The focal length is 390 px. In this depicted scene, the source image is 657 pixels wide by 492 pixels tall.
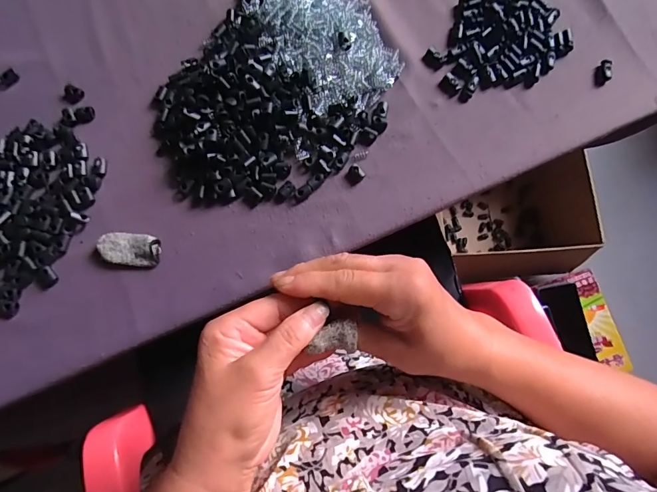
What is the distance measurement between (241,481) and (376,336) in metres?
0.118

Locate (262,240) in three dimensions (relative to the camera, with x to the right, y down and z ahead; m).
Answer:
(-0.058, -0.005, 0.338)

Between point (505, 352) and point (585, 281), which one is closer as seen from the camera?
point (505, 352)

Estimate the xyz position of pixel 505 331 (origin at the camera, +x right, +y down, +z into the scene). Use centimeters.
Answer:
(13.1, 6.3, 28.6)

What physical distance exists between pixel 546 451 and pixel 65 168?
1.371 feet

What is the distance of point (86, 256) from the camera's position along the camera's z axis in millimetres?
336

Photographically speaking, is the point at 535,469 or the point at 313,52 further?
the point at 313,52

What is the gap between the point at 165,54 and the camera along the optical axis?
1.245ft

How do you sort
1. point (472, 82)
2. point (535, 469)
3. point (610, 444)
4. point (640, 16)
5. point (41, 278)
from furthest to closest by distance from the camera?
point (640, 16) > point (472, 82) > point (41, 278) > point (610, 444) > point (535, 469)

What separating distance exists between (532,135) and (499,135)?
32 millimetres

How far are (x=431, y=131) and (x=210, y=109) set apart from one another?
0.675 ft

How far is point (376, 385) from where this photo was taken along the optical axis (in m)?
0.296

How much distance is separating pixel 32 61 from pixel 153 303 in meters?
0.271

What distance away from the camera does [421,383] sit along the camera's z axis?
29.6 centimetres

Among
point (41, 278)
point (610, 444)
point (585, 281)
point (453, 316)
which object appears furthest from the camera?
point (585, 281)

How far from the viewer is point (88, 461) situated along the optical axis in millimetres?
339

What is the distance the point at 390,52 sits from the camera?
377 millimetres

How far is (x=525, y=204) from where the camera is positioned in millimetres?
914

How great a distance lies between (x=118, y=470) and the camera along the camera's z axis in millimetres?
341

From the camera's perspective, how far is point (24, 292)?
0.327 metres

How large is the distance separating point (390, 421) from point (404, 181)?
20.5cm

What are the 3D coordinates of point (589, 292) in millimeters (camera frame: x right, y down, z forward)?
(522, 92, 770)

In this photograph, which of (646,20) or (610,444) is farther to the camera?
(646,20)
